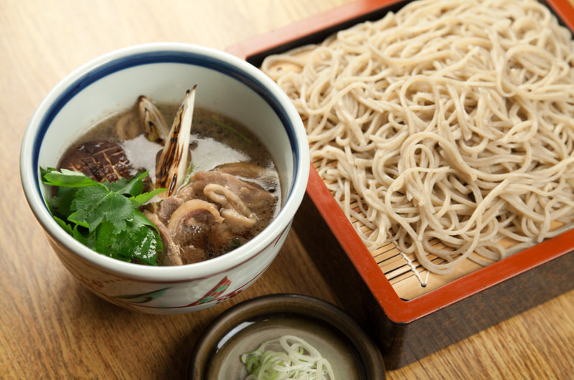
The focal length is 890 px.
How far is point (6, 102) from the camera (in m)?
0.520
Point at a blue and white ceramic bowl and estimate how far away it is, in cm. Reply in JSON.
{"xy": [166, 86], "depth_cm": 43.1}
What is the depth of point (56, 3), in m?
0.572
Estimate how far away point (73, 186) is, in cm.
39.2
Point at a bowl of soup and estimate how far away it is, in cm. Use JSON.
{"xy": [164, 176], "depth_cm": 41.6}
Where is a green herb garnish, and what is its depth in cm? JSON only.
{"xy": [105, 214], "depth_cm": 38.6}
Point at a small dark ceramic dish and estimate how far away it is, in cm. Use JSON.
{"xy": [278, 324], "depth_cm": 44.1}
